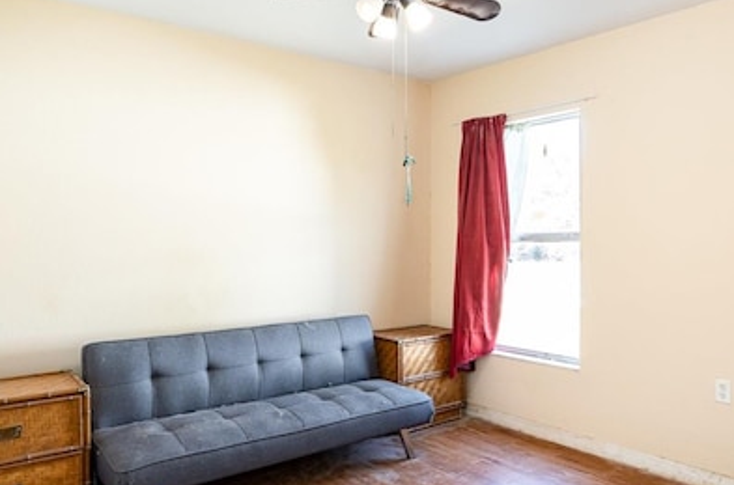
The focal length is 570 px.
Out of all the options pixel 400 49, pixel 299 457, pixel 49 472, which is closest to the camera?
pixel 49 472

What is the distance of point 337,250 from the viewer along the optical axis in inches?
159

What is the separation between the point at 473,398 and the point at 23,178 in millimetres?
3116

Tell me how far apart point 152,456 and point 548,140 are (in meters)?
2.89

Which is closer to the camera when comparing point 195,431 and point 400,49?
point 195,431

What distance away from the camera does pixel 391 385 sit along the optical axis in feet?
11.7

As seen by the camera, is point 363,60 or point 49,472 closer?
point 49,472

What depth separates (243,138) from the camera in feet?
11.9

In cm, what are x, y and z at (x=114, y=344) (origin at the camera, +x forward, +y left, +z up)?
(302, 126, -52)

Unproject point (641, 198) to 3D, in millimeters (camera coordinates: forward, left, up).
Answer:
(3125, -1568, 250)

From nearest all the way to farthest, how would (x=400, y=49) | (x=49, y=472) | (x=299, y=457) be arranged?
1. (x=49, y=472)
2. (x=299, y=457)
3. (x=400, y=49)

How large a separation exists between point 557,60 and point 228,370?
2.75 m

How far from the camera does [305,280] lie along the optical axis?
3898 mm

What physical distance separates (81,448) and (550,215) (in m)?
2.90

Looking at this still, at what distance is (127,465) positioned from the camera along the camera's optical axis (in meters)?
2.44

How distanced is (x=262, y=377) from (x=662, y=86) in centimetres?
279

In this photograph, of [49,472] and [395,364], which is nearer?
[49,472]

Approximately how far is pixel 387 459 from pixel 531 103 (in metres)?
2.44

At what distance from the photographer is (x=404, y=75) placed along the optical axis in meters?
4.33

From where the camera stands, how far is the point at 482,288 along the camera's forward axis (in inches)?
153

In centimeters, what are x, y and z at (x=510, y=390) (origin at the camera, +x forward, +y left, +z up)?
(387, -100, -102)

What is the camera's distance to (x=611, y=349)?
327 cm

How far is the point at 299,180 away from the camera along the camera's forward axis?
152 inches
